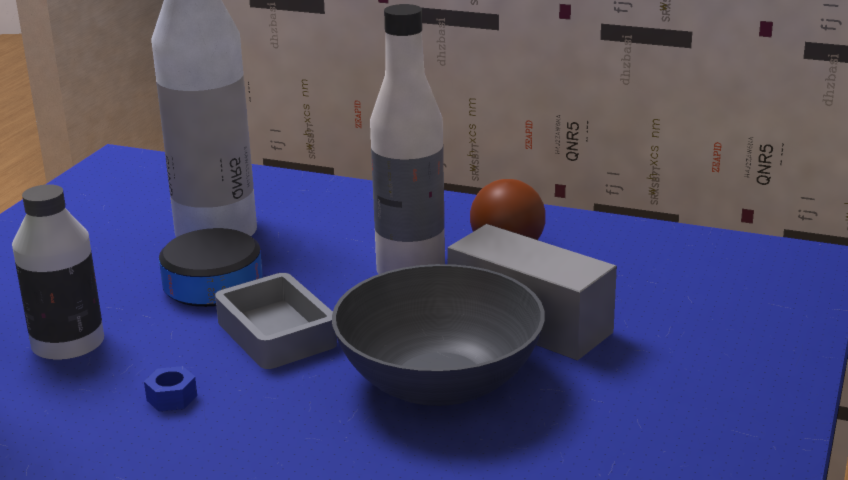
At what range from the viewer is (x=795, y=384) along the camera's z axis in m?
0.95

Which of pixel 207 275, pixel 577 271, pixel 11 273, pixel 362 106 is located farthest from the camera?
pixel 362 106

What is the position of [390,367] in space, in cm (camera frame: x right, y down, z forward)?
(-2.3, 8.7, 88.6)

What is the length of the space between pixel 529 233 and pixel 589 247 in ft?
0.23

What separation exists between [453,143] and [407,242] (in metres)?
0.49

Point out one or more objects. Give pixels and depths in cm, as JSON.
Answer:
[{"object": "bottle", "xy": [56, 277], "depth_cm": 97.8}, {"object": "box", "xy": [555, 283], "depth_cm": 97.5}]

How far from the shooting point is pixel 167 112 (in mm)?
1128

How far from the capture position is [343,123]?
1606 millimetres

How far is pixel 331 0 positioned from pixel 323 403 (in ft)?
2.35

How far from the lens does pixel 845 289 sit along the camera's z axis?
3.543 ft

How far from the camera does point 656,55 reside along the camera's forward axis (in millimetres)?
1423

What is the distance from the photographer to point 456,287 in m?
1.01

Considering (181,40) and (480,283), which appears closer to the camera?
(480,283)

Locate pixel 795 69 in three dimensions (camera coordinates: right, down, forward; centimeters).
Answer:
(39.3, -18.0, 137.5)

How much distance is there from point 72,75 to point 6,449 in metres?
2.21

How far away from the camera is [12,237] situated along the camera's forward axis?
1.20 m

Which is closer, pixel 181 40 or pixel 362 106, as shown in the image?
pixel 181 40

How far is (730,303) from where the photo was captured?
1.06 meters
